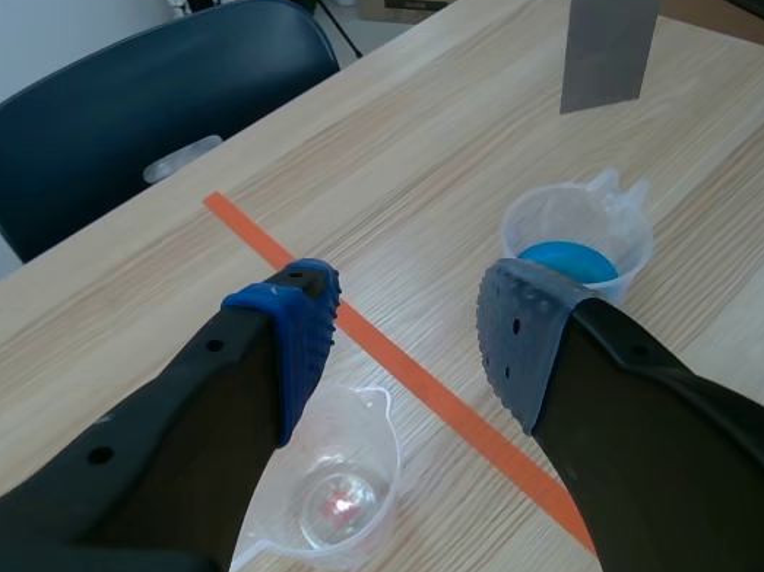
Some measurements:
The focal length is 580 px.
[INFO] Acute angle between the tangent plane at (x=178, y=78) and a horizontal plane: 61 deg
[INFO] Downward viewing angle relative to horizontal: 51 deg
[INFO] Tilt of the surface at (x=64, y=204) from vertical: 14 deg
